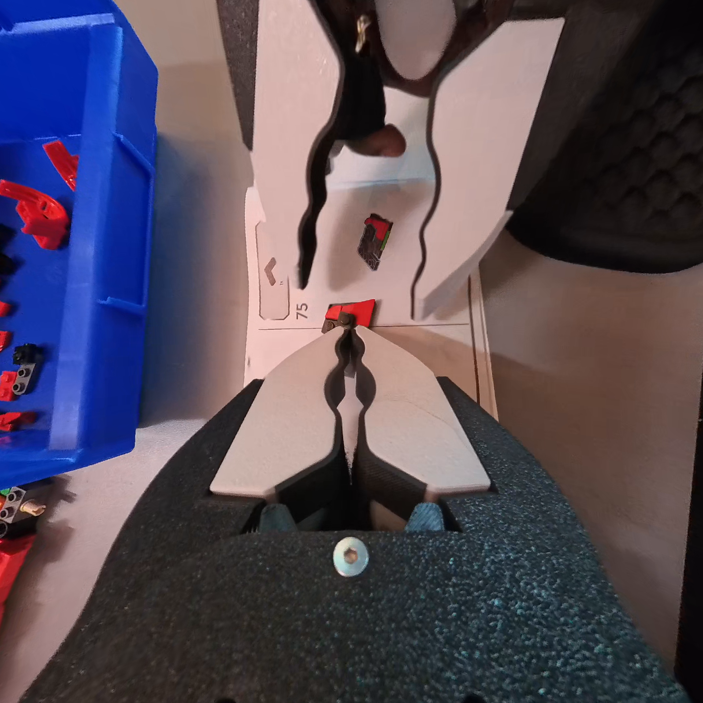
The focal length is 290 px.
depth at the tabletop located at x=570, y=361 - 6.0 inches
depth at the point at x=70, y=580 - 5.9 inches
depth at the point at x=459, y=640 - 1.6 inches
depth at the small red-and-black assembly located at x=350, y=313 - 6.2 inches
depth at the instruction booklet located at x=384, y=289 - 6.4 inches
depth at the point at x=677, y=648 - 5.1 inches
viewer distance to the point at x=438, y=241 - 4.0 inches
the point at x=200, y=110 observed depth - 7.4 inches
